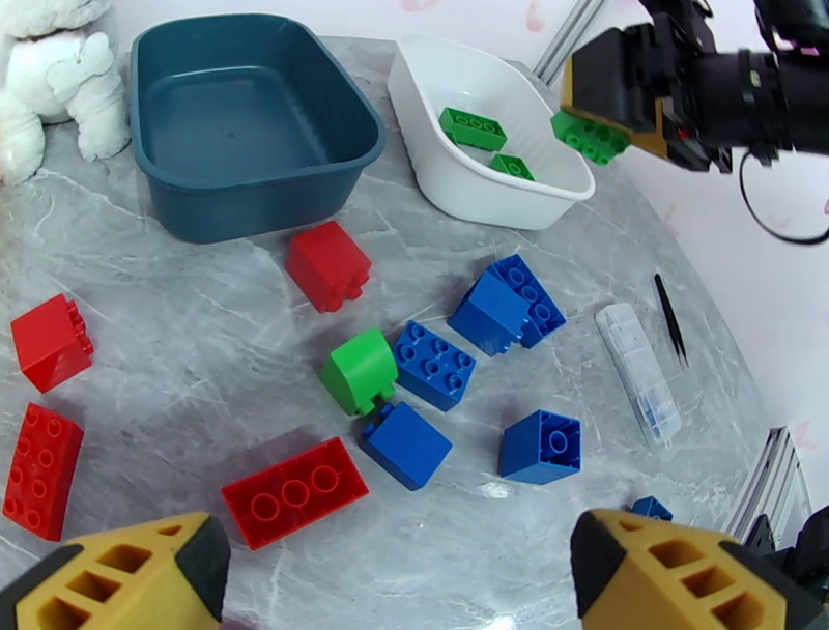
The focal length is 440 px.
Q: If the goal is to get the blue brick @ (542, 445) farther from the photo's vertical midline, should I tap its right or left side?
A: Left.
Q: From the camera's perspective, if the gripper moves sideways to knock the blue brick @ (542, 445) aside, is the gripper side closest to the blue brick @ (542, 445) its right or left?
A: Right.
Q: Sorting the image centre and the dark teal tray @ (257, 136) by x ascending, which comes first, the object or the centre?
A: The object.
